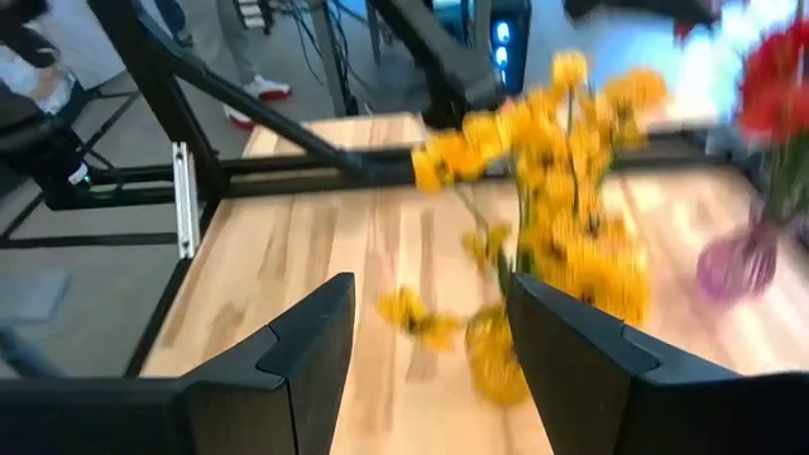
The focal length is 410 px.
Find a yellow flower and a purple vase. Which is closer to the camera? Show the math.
Yellow flower: at (569, 70), depth ≈ 22.7 cm
Purple vase: at (737, 259), depth ≈ 37.8 cm
Depths: 22.7 < 37.8
Closer: yellow flower
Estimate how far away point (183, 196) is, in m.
0.545
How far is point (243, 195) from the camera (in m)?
0.611
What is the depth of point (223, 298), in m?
0.491
